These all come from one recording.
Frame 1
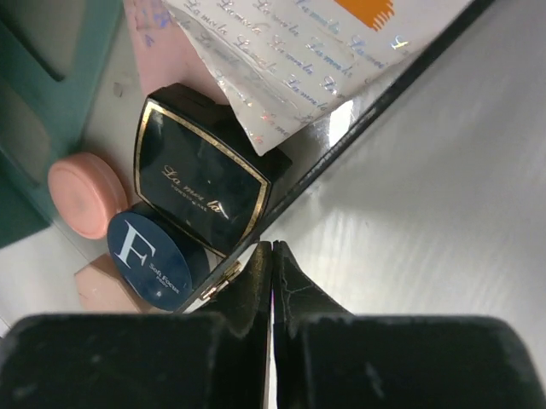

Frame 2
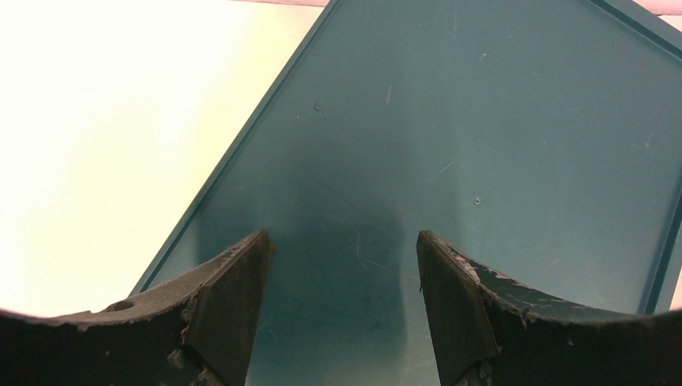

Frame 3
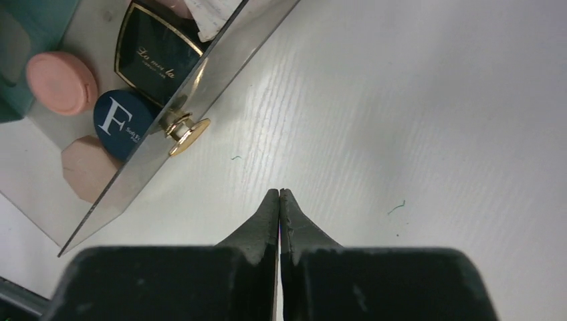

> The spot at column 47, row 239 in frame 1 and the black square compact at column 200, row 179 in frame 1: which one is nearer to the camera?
black square compact at column 200, row 179 in frame 1
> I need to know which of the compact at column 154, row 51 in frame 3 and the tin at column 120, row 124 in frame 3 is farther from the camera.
tin
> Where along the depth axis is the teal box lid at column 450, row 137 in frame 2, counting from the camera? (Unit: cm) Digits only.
20.1
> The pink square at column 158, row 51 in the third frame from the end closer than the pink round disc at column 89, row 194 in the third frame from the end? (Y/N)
Y
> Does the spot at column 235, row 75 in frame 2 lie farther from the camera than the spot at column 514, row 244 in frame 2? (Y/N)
Y
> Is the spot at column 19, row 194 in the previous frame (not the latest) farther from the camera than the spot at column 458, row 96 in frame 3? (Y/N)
Y
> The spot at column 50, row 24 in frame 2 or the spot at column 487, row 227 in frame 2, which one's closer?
spot at column 487, row 227 in frame 2
